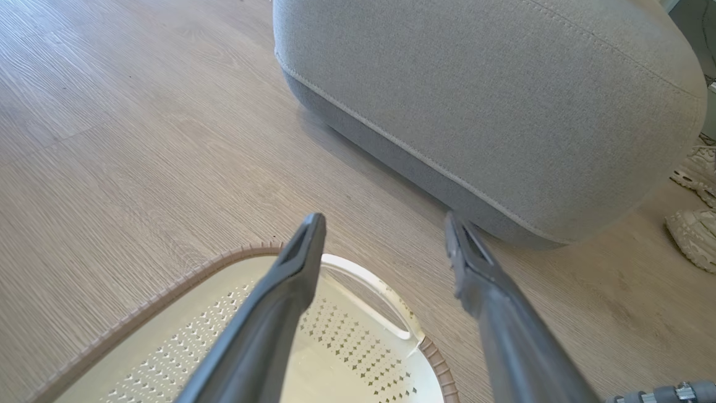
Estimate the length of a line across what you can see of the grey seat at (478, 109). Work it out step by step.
Actual size: about 51.6 cm
Endpoints: (309, 109), (706, 109)
Apparent size = 706 - 309 = 397 px
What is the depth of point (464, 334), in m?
0.414
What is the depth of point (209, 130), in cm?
50.9
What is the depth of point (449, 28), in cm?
32.9
